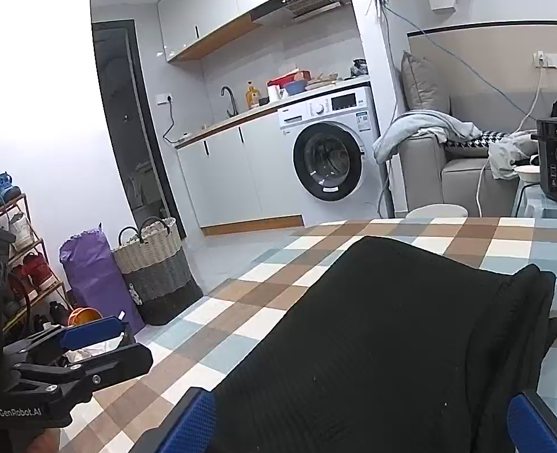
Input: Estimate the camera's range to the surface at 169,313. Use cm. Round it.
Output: 173
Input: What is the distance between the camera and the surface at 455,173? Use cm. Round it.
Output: 153
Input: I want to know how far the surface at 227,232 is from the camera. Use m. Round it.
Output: 3.15
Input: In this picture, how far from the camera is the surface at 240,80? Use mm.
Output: 3119
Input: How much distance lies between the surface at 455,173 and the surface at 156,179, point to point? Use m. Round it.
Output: 2.60
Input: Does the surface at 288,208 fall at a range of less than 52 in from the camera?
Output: No.
